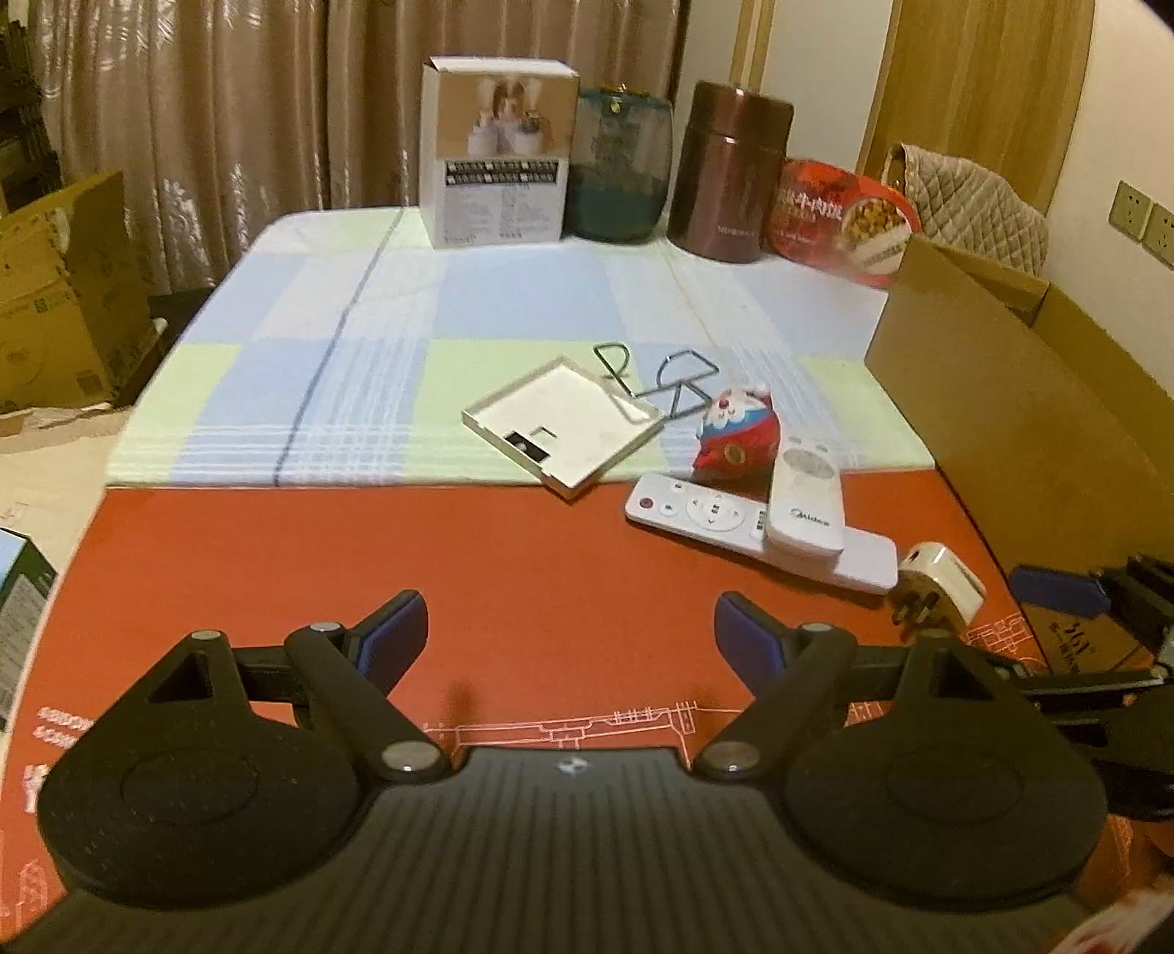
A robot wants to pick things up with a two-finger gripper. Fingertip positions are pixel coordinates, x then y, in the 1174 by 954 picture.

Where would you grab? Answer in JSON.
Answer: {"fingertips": [[602, 444], [638, 467]]}

